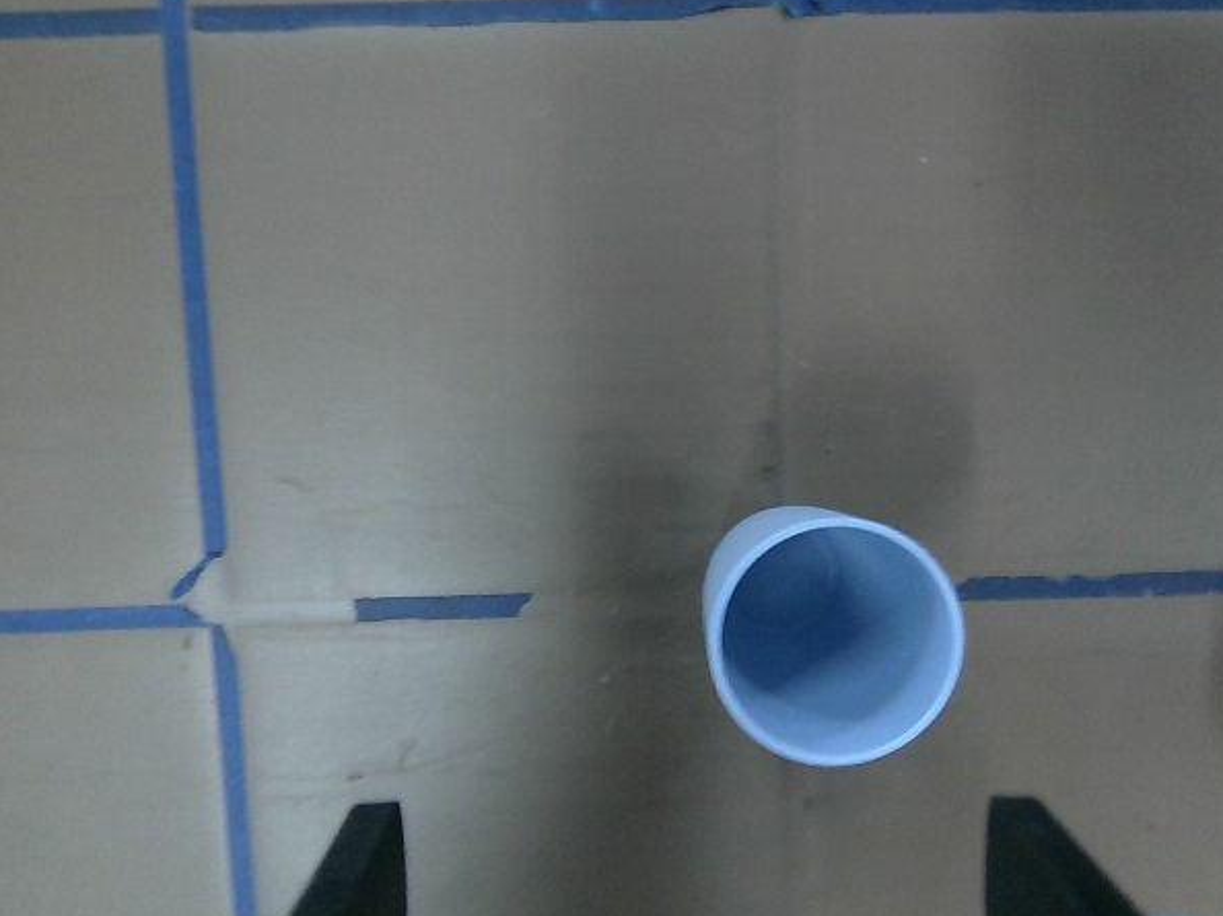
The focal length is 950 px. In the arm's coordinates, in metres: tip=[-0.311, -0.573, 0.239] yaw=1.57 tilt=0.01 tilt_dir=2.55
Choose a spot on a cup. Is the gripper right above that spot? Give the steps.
Cup: at (834, 626)
Where the gripper would land: (652, 550)
Error right in the image ≈ 0.074 m
Error up in the image ≈ -0.030 m
Image right, in the arm's axes = (cos(yaw), sin(yaw)) = (cos(1.57), sin(1.57)) = (0.001, 1.000)
Image up, in the arm's axes = (-sin(yaw), cos(yaw)) = (-1.000, 0.001)
Move = error right × image right + error up × image up = 0.074 × (0.001, 1.000) + (-0.030) × (-1.000, 0.001) = (0.030, 0.074) m
Goal = tip + move = (-0.311, -0.573) + (0.030, 0.074) = (-0.281, -0.499) m
Distance to move = √(0.030² + 0.074²) = 0.080 m
Lined up (within 0.02 m)? 0.080 ≥ 0.02, so no
